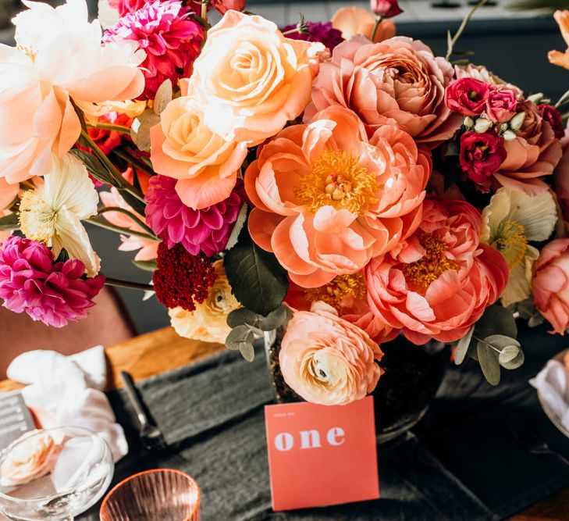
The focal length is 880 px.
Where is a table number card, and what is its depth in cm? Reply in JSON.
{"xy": [321, 454], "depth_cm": 82.6}
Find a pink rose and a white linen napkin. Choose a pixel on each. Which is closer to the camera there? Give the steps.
Pink rose: pixel (389, 87), depth ≈ 64.5 cm
White linen napkin: pixel (69, 393), depth ≈ 95.9 cm
Comparison: 64.5 < 95.9
Closer: pink rose
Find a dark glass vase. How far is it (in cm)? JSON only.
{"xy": [392, 385], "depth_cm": 82.0}
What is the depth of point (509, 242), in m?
0.723
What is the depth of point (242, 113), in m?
0.628
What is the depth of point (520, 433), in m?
0.908
